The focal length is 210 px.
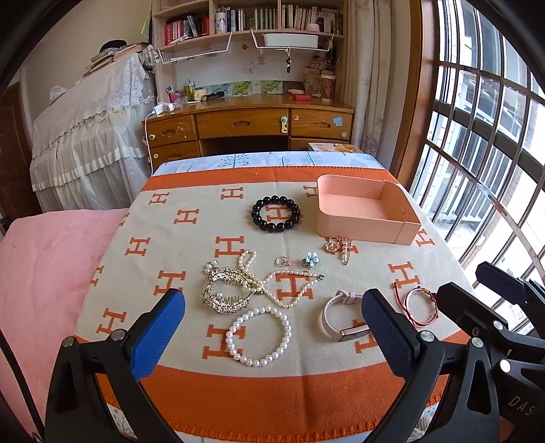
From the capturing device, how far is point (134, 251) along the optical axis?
0.313 meters

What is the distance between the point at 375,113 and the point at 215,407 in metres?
1.222

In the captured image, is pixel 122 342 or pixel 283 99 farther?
pixel 283 99

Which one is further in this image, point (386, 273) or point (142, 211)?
point (142, 211)

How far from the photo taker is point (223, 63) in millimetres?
1124

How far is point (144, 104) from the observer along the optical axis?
3.254 feet

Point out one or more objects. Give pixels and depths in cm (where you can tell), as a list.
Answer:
- pearl necklace (290, 285)
- blue flower charm (309, 260): 28.5 cm
- orange-and-cream blanket (190, 239): 33.4 cm
- black bead bracelet (276, 214)
- ring (282, 261)
- lace-covered piano (91, 136)

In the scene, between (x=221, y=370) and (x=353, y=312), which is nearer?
(x=221, y=370)

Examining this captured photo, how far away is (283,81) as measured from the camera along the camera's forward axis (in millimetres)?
1235

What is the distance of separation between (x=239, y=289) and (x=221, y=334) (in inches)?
2.62

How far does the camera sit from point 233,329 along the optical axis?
22.1 cm

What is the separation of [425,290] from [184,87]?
1.707m

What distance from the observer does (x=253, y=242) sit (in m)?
0.328

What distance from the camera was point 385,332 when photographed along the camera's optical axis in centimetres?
8.0

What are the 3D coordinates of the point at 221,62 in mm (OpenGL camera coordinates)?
(-357, 1218, -1117)

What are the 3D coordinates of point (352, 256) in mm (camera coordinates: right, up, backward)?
(124, -38, -303)

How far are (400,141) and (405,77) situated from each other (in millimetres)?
322

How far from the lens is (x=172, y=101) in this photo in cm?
115.3
